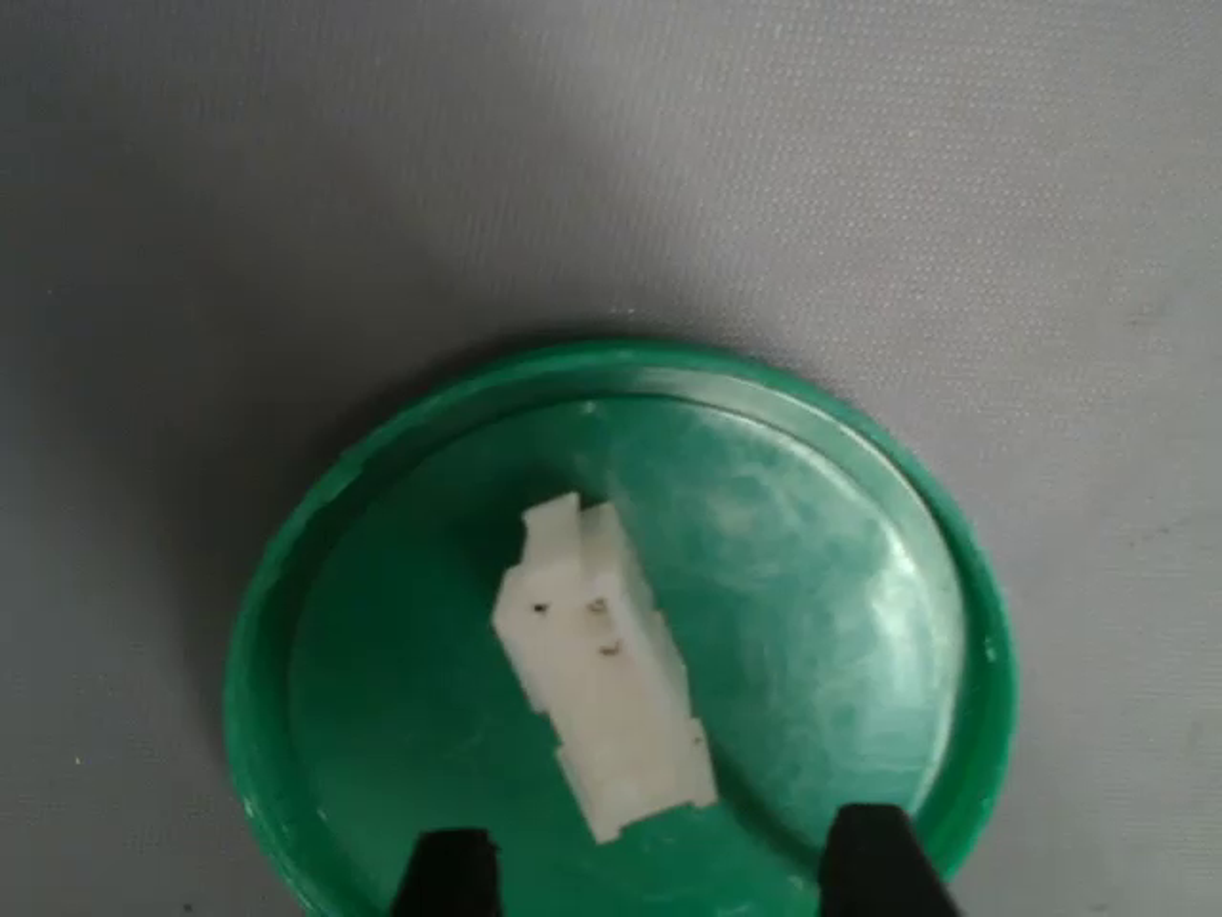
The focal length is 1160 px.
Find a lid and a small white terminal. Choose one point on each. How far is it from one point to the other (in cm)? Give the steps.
Lid: pixel (841, 572), depth ≈ 13.1 cm
Small white terminal: pixel (602, 671), depth ≈ 11.0 cm
Gap across the image ≈ 2.8 cm
Depth gap = 13.1 - 11.0 = 2.1 cm
Total distance = √(gap across the image² + depth gap²) = √(2.8² + 2.1²) = 3.5 cm
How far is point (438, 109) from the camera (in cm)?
11.7
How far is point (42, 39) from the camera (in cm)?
11.5
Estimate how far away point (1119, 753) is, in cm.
14.4
